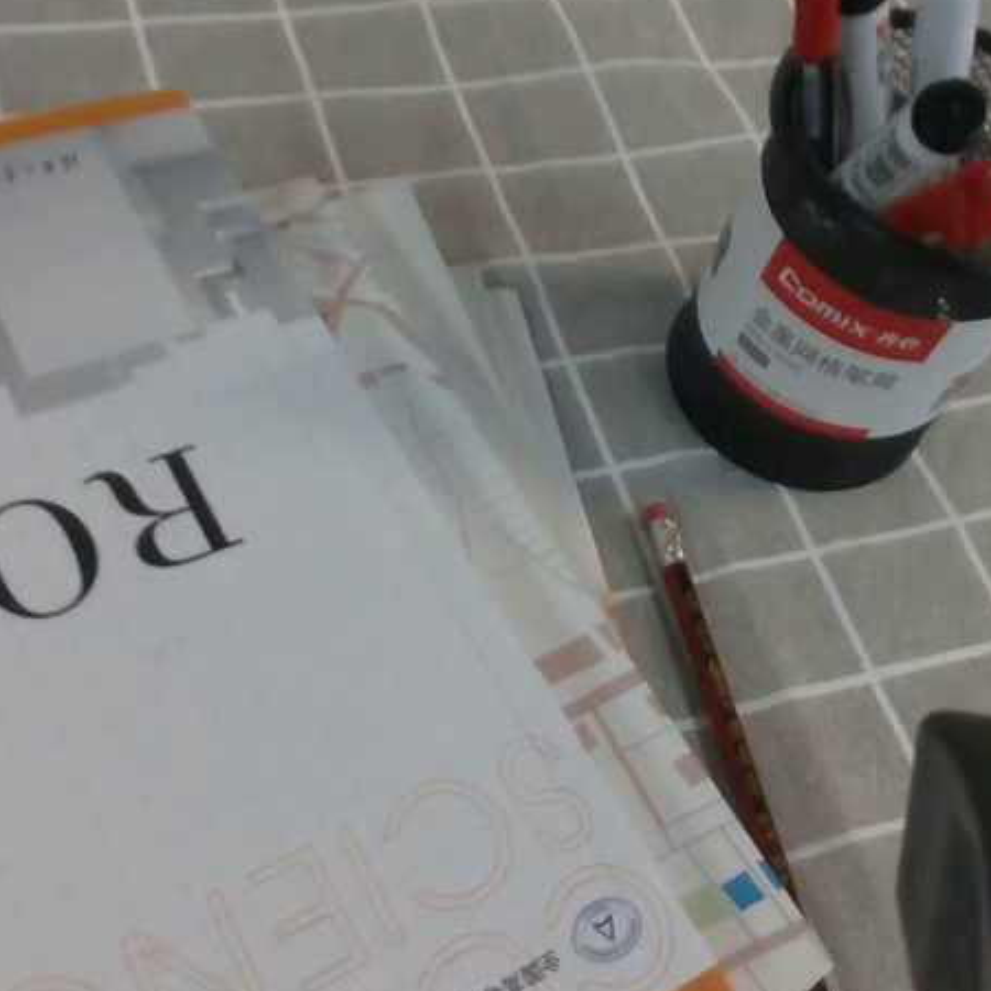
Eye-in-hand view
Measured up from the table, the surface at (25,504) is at 5 cm.
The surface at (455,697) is 5 cm above the table.
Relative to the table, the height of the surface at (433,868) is 5 cm.
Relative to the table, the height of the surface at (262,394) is 5 cm.
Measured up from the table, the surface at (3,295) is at 5 cm.
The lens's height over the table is 30 cm.
